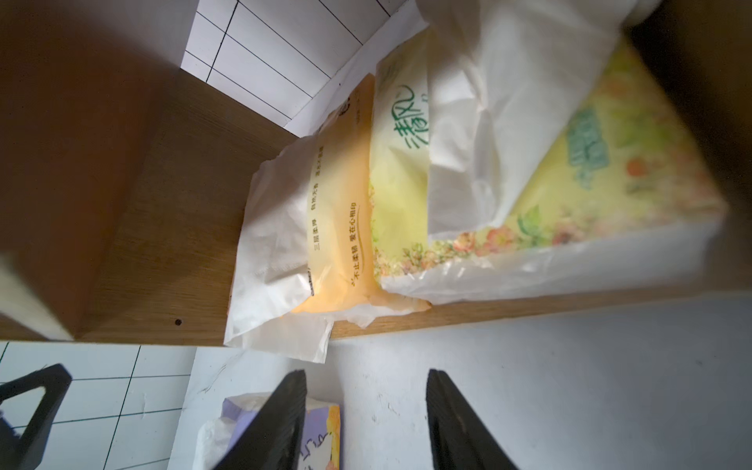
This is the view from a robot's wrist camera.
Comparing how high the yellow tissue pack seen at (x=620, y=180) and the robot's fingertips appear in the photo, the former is higher.
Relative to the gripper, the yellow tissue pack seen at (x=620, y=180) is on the right.
